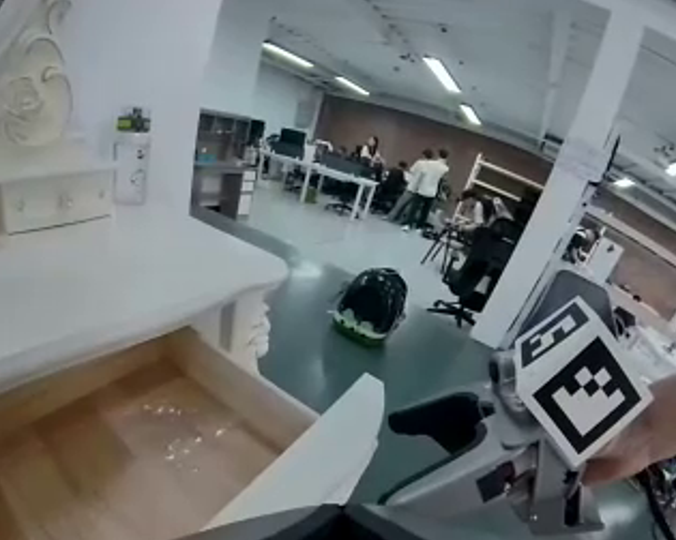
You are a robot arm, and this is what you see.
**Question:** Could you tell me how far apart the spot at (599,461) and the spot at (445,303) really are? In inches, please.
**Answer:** 115.5 in

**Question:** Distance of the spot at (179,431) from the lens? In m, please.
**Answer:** 0.312 m

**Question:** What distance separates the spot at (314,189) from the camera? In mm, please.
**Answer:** 5770 mm

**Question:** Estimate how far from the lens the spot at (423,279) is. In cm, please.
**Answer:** 364.5 cm

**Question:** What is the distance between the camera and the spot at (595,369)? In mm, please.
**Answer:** 144 mm

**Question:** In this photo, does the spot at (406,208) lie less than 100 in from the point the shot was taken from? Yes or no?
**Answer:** no

